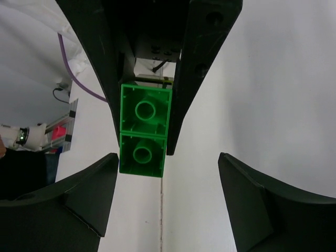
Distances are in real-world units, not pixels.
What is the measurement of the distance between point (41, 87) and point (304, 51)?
1.487 metres

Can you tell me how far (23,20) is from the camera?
0.889 metres

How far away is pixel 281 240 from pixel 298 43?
379 mm

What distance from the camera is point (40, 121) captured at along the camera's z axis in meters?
1.770

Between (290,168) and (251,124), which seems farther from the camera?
(251,124)

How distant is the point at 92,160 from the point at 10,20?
0.745 m

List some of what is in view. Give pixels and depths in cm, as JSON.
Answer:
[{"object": "green brick", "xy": [143, 136], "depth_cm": 13.8}]

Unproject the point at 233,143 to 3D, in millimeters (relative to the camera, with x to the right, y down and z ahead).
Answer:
(113, 27, 383)

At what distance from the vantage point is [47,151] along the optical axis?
3.365 feet

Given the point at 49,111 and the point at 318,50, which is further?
the point at 49,111

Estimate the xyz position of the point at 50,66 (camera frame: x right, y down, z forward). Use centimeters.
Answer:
(-69.9, -35.4, 117.5)

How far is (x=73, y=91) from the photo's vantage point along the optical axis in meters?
0.978

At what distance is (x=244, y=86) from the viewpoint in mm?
397

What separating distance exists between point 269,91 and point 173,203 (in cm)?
29.2

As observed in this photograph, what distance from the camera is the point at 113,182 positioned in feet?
0.450

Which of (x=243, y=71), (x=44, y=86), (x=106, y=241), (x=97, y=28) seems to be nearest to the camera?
(x=97, y=28)

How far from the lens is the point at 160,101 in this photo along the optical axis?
136 millimetres

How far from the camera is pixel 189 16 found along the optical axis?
0.092 metres
